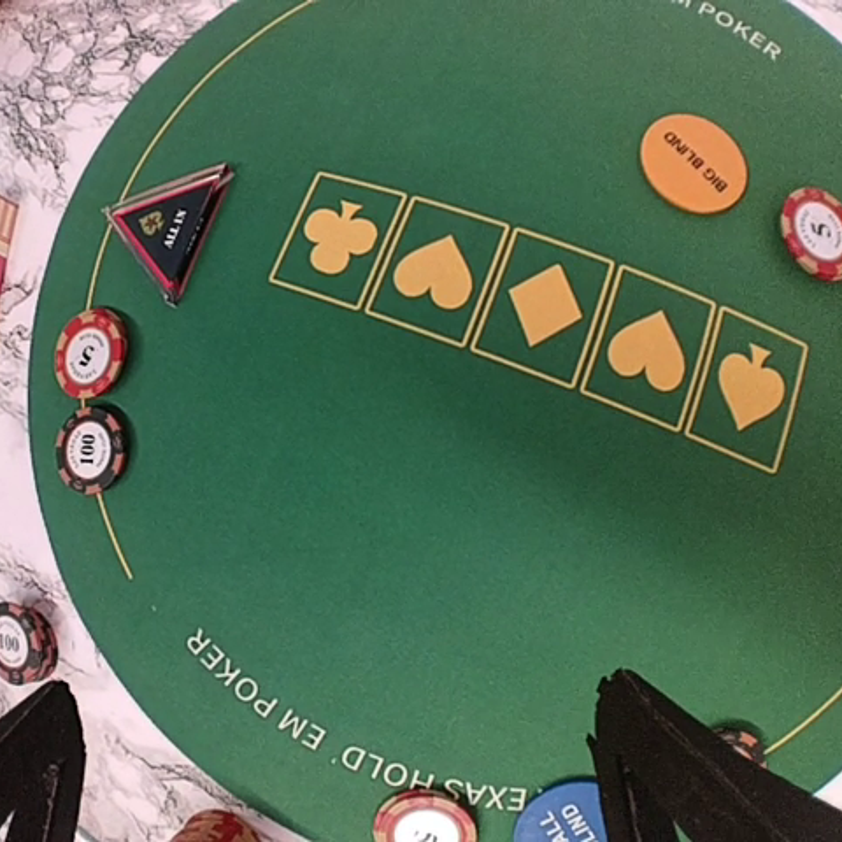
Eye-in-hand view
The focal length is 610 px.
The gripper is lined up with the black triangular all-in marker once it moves 8.0 cm left and 5.2 cm up.
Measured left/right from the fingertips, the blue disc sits 9.0 cm right.
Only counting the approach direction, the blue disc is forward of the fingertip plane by 4.1 cm.
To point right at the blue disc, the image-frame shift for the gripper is down.
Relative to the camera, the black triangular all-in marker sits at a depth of 26.7 cm.
